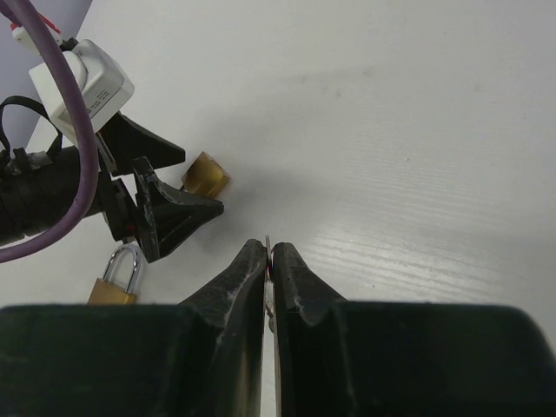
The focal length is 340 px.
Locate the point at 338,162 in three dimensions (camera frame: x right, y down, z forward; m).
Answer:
(0.053, -0.037, 0.291)

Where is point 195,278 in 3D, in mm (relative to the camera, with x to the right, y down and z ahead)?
(-78, 70, 331)

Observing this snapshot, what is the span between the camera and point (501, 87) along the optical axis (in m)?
0.242

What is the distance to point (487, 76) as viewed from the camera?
0.819 ft

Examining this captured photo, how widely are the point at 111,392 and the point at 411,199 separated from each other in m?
0.250

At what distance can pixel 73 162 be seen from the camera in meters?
0.249

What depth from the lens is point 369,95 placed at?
295mm

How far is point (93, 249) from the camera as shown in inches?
17.00

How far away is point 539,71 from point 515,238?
4.71 inches

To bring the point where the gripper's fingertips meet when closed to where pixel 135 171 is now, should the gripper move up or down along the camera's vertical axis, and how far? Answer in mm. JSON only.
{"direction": "up", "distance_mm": 42}

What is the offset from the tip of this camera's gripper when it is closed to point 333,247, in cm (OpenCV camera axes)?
(4.8, 1.4, 12.1)

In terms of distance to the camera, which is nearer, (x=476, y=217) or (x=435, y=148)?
(x=476, y=217)

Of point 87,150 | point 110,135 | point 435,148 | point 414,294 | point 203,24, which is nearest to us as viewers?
point 87,150

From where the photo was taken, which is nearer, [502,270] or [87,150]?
[87,150]

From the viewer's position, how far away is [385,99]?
28.7cm

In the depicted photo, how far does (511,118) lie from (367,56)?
0.439ft

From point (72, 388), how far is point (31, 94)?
83.4 cm

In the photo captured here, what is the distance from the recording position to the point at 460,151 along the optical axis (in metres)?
0.243

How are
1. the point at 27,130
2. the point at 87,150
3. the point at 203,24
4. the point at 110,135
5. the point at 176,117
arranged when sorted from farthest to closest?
the point at 27,130 → the point at 203,24 → the point at 176,117 → the point at 110,135 → the point at 87,150

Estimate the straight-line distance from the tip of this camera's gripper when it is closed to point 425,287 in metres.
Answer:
0.134

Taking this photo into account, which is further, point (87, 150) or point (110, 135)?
point (110, 135)

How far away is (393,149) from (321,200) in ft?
0.230

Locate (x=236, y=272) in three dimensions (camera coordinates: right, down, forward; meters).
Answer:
(-0.012, 0.020, 0.104)

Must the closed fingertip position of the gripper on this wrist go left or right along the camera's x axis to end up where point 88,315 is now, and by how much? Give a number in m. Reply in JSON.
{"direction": "left", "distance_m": 0.016}

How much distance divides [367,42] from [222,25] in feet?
0.700

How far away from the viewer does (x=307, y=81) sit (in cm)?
33.6

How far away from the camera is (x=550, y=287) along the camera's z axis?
0.640 ft
